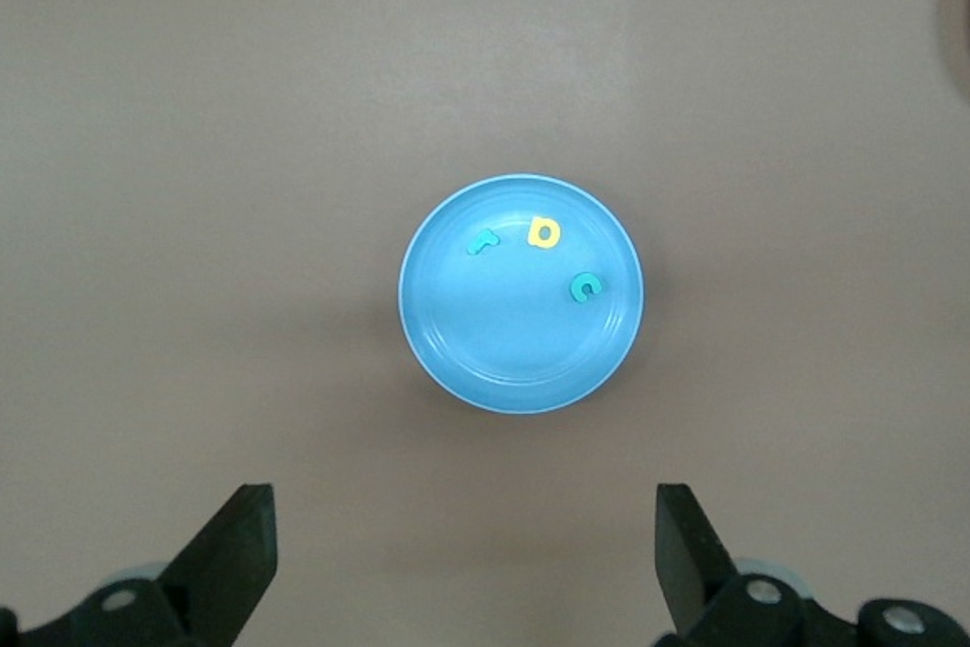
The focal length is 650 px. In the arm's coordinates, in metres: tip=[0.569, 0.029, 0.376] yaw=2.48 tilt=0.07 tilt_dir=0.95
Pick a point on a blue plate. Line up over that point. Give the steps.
Blue plate: at (520, 275)
Where the gripper would land: (495, 257)
Gap right in the image ≈ 0.021 m
Gap up in the image ≈ -0.016 m
Image right, in the arm's axes = (cos(yaw), sin(yaw)) = (cos(2.48), sin(2.48)) = (-0.789, 0.614)
Image up, in the arm's axes = (-sin(yaw), cos(yaw)) = (-0.614, -0.789)
Move = gap right × image right + gap up × image up = 0.021 × (-0.789, 0.614) + (-0.016) × (-0.614, -0.789) = (-0.007, 0.026) m
Target = tip + move = (0.569, 0.029) + (-0.007, 0.026) = (0.562, 0.055) m
Length of the move = √((-0.007)² + 0.026²) = 0.027 m
Lined up to begin with (within 0.02 m)? 0.027 ≥ 0.02, so no
